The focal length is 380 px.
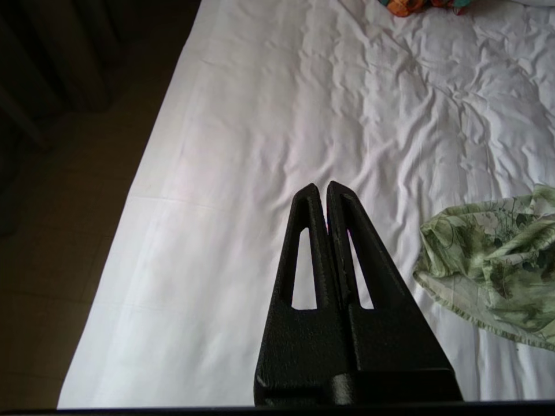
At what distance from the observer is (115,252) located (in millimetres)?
544

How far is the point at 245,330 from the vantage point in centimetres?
50.8

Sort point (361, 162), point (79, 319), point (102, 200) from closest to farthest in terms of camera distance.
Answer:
point (361, 162)
point (79, 319)
point (102, 200)

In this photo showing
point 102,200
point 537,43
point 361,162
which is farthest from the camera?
point 102,200

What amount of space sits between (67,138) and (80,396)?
1108 mm

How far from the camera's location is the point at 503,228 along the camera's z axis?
1.881ft

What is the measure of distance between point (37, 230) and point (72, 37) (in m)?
0.601

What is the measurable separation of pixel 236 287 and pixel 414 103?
18.98 inches

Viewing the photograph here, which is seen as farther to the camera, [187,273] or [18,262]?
[18,262]

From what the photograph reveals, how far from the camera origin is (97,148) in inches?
52.00

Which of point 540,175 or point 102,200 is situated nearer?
point 540,175

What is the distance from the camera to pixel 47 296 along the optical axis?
3.556 ft

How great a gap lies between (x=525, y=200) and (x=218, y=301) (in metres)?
0.540

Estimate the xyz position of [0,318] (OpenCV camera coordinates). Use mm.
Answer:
(-776, 310, 1049)

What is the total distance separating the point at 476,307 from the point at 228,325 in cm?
36.6

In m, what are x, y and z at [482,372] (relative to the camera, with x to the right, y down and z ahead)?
(0.289, 0.232, 0.506)

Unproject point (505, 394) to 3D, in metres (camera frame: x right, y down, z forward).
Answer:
(0.317, 0.259, 0.496)

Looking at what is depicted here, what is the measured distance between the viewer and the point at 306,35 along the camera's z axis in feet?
2.490

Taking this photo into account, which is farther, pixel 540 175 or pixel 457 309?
pixel 540 175

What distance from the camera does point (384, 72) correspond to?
735 mm

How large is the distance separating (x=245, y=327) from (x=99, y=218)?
87.9cm

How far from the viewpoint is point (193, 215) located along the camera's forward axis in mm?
572

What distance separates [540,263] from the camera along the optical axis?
0.533 meters
